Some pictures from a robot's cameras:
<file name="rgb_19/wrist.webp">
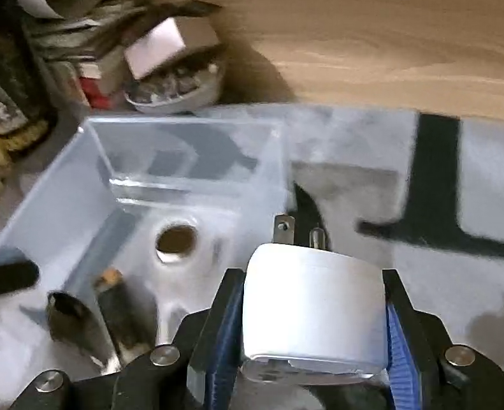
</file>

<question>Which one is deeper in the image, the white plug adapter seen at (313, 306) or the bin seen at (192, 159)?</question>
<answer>the bin</answer>
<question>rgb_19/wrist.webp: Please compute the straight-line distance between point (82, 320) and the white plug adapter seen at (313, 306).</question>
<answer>approx. 19 cm</answer>
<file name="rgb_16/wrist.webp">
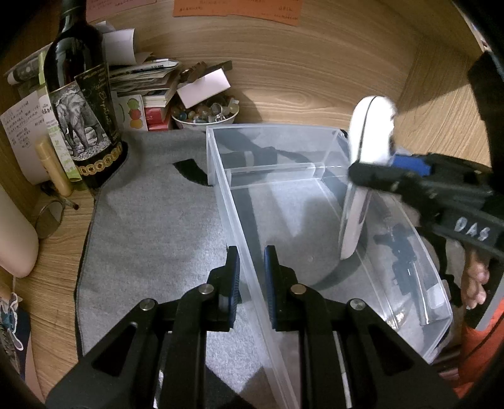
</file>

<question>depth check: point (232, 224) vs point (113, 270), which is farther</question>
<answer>point (113, 270)</answer>
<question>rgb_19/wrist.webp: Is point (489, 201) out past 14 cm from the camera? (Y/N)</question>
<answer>Y</answer>
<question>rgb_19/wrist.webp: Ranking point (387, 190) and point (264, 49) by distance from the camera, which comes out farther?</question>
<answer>point (264, 49)</answer>
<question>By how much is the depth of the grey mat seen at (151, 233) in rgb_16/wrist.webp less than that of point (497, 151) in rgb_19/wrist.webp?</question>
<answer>10 cm</answer>
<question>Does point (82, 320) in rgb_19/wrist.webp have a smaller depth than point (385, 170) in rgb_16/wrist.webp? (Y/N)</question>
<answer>N</answer>
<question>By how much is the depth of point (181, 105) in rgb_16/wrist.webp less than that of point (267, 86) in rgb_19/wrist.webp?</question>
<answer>18 cm</answer>
